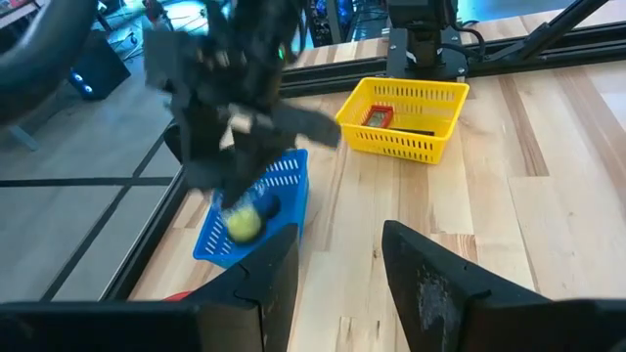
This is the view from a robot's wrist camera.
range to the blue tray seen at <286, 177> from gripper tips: 0.332 m
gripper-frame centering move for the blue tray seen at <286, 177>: 0.051 m to the left, 0.092 m down
